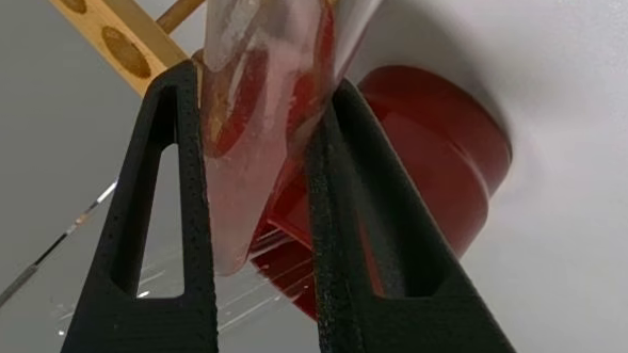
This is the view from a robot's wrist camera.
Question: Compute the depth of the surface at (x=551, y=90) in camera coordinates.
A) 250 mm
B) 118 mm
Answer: A

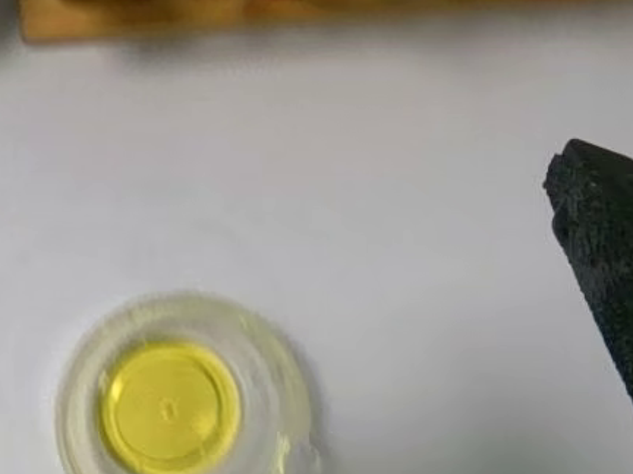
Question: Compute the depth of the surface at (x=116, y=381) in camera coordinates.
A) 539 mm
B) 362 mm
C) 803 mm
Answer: B

